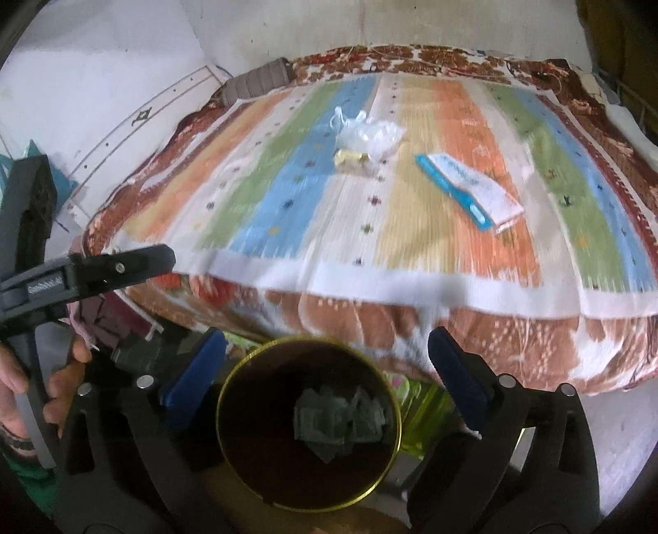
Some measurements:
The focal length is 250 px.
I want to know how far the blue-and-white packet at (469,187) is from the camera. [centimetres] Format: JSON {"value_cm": 32.1}
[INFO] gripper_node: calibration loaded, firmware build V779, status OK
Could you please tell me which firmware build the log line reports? The log line reports firmware build V779.
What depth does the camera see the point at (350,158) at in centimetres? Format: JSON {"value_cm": 39.7}
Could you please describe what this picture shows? A hand-held gripper is held over a round open container with crumpled clear plastic inside, in front of a colourful striped cloth on a brown patterned cover, with a plastic bag and a blue-and-white packet lying on it.
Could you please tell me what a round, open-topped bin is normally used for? Holding rubbish.
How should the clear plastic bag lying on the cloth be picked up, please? Pinch it gently by a gathered part.
